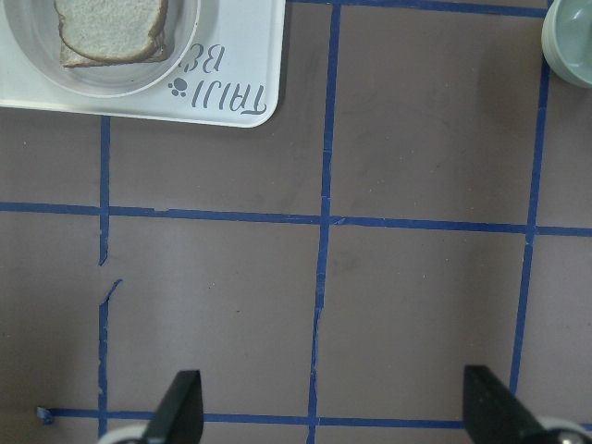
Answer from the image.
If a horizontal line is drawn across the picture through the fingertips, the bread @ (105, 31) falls above it.
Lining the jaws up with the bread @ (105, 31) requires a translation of 200 millimeters left and 213 millimeters up.
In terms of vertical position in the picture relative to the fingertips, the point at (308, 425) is further down.
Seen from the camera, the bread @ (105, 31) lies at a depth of 419 millimeters.
